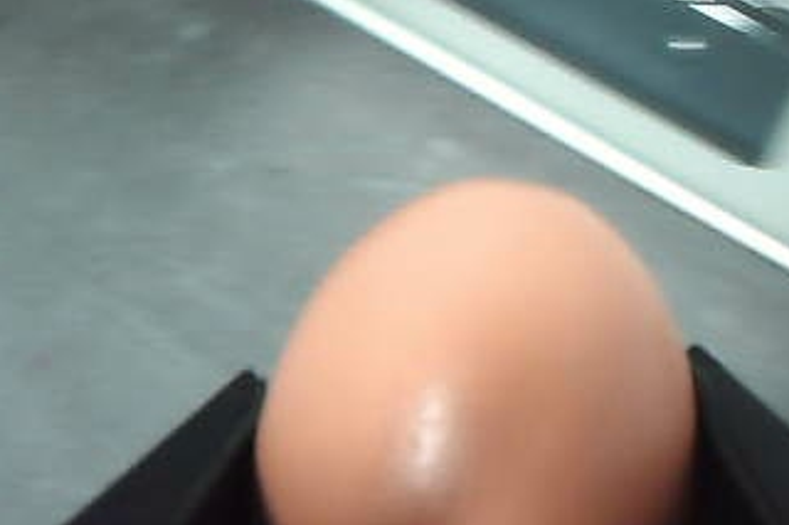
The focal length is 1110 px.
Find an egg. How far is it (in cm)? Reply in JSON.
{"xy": [477, 435], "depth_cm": 9.0}
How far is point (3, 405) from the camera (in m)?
0.399
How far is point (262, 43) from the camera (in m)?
0.472
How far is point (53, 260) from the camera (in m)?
0.425
